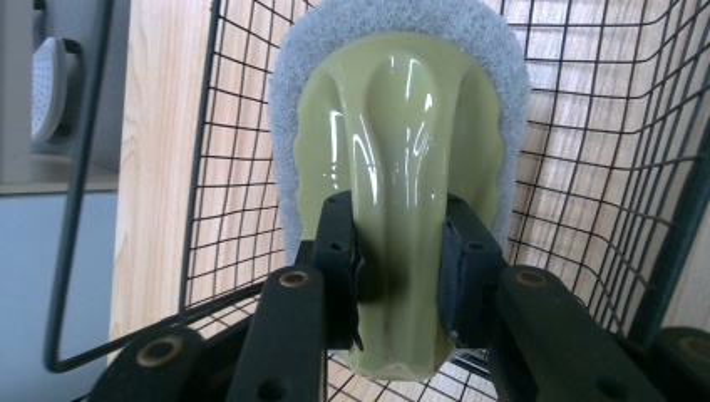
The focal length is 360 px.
less depth (the point at <645, 19> vs the point at <96, 134>)	the point at <645, 19>
lens-to-point at <24, 25> distance	0.98 m
Euclidean the point at <118, 314>–the point at <645, 19>	0.41 m
